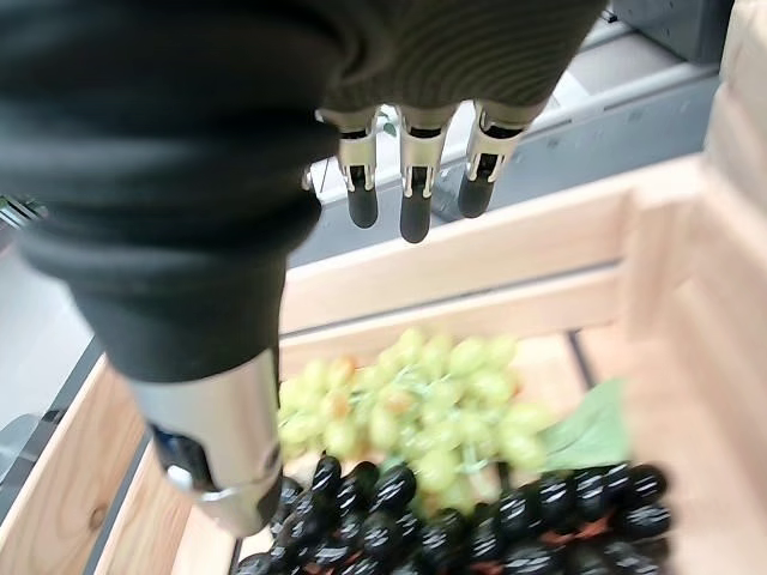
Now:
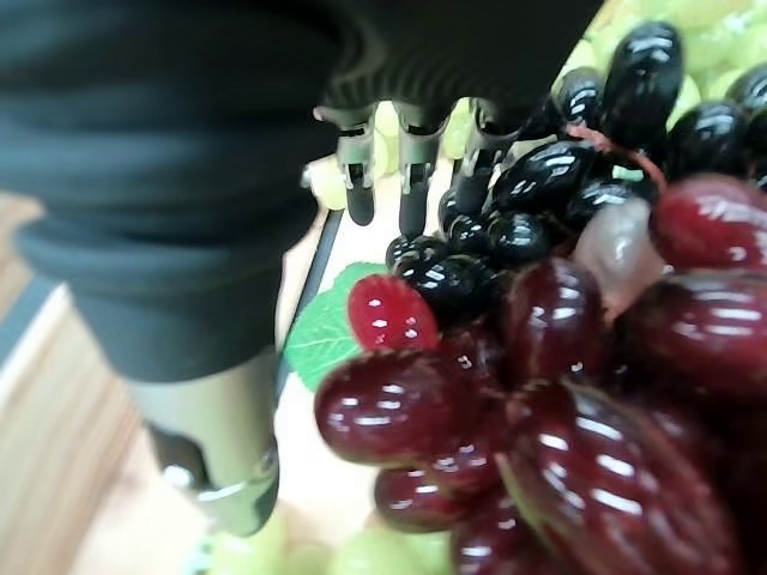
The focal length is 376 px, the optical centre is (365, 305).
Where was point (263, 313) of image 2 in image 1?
on the gripper
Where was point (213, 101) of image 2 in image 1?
on the gripper
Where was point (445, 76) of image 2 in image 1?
on the gripper
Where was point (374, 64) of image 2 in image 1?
on the gripper
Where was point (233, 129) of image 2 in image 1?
on the gripper
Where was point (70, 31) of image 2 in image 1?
on the gripper
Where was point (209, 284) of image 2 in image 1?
on the gripper
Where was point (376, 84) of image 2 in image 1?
on the gripper
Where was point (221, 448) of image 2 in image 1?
on the gripper
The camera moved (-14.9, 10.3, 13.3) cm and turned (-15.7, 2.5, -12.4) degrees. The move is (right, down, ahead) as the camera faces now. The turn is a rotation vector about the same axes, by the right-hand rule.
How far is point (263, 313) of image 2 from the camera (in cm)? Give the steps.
Same point in image 1: it moves with the camera, so can't triangulate
Depth ≈ 6.4 cm
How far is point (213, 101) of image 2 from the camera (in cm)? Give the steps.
Same point in image 1: it moves with the camera, so can't triangulate
Depth ≈ 4.3 cm
